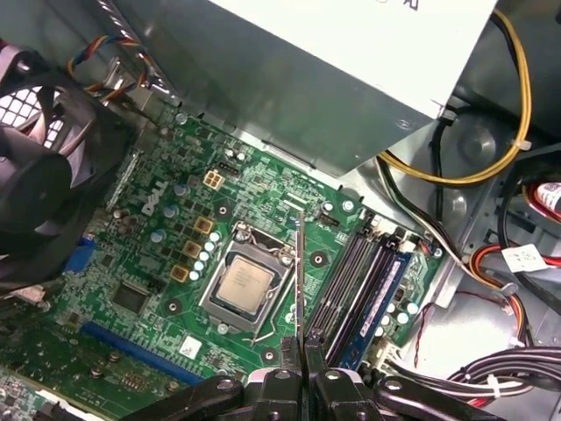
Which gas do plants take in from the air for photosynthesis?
Carbon dioxide
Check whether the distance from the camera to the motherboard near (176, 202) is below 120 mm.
nope
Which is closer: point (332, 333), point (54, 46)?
point (54, 46)
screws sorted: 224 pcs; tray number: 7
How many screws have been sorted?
224 pcs
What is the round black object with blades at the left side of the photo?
It is a cooling fan.
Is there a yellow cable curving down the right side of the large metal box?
Yes, a yellow cable curves down beside the metal box.
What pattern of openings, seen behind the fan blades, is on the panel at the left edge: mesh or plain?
Mesh
